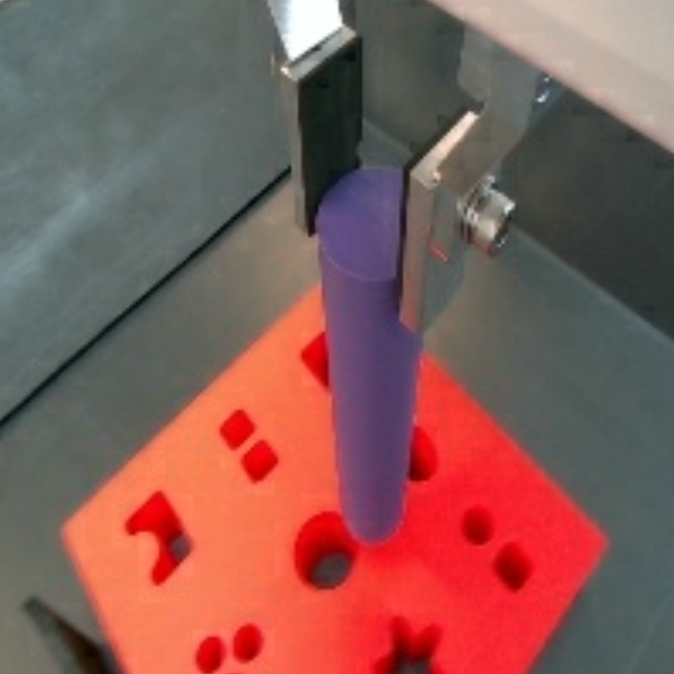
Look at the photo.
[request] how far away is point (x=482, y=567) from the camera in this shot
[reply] 0.289 metres.
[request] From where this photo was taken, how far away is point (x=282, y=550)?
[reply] 0.304 metres.
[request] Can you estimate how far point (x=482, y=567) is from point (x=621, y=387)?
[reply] 0.180 metres.
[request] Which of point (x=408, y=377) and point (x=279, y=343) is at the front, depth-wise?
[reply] Point (x=408, y=377).
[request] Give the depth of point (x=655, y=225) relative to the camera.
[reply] 0.382 metres.
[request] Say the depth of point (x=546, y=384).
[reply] 0.397 metres.
